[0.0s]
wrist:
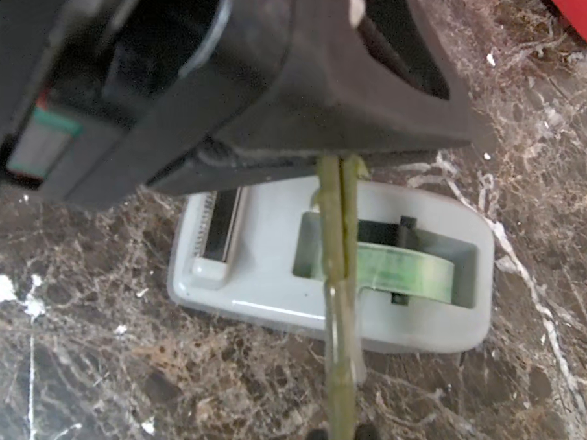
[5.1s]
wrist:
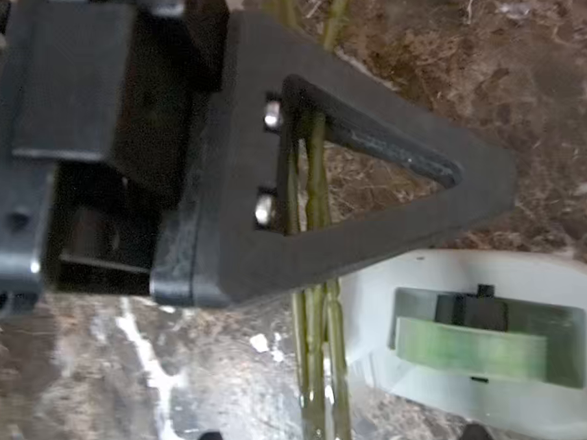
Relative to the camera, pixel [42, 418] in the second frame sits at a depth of 28.4 cm.
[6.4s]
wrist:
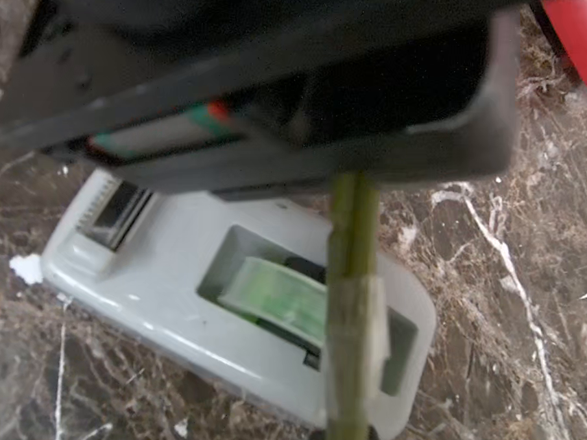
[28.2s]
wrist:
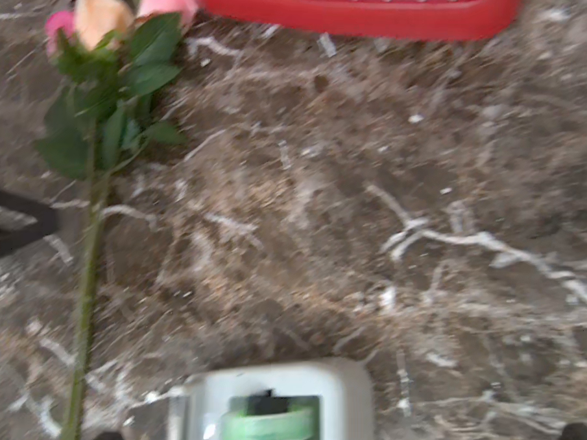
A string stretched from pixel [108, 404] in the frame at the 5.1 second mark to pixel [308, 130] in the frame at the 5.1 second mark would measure 21.7 cm.
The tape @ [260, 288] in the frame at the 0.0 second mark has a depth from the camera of 14.3 cm.
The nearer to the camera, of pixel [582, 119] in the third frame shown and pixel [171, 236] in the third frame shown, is pixel [171, 236] in the third frame shown.
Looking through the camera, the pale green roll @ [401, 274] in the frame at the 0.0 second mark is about 13.9 cm away.
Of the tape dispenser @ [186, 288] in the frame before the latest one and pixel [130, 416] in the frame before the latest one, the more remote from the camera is pixel [130, 416] in the frame before the latest one.
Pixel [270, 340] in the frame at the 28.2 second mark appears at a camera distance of 30.4 cm.
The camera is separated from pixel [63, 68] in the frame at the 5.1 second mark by 7.6 cm.
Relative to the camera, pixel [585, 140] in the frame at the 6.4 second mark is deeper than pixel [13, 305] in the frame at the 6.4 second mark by 14.6 cm.
